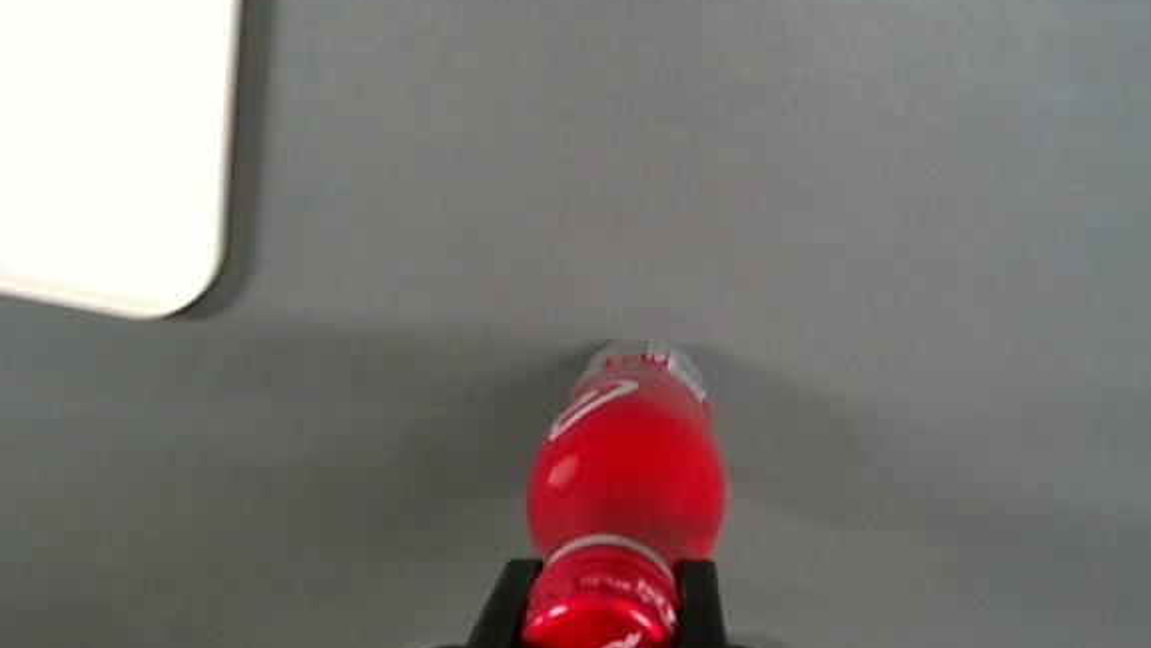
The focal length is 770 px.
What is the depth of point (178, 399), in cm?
32.9
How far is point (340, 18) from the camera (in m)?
0.30
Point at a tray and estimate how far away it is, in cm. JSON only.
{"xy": [112, 78], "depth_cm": 30.4}
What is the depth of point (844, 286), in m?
0.31
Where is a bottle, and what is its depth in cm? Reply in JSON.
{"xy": [625, 477], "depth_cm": 17.0}
